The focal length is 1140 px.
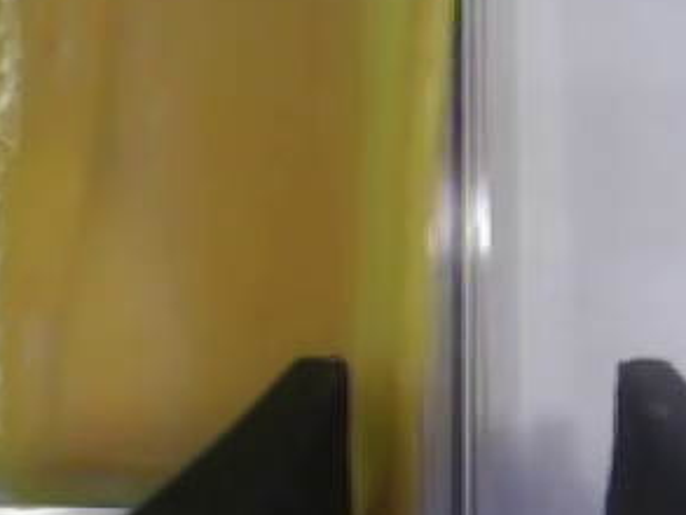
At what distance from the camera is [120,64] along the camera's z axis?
0.181 metres

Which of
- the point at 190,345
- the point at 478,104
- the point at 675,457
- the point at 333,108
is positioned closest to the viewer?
the point at 675,457

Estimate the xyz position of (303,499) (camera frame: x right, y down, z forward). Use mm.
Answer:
(-3, 20, 97)

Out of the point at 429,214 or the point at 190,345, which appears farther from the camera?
the point at 190,345

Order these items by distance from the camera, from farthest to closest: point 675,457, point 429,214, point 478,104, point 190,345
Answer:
point 478,104
point 190,345
point 429,214
point 675,457

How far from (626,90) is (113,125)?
8.3 cm

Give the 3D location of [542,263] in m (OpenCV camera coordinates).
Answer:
(0.033, 0.001, 0.189)

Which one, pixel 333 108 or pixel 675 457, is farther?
pixel 333 108

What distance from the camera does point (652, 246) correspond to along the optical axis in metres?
0.183

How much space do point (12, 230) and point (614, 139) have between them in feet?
0.319

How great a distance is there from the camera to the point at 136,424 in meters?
0.173

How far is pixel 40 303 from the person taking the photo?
0.183 m

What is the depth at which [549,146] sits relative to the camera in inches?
7.50

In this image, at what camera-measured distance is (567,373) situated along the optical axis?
0.186 meters

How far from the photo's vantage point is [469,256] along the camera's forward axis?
184 mm

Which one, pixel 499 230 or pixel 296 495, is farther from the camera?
pixel 499 230

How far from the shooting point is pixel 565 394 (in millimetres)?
186

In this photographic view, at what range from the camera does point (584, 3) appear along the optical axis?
0.190 meters

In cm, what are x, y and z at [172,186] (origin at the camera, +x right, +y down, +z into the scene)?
(-2.5, -1.1, 17.3)

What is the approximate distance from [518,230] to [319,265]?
0.053m

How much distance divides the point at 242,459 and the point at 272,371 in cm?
6.1

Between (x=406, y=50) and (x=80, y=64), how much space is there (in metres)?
0.079
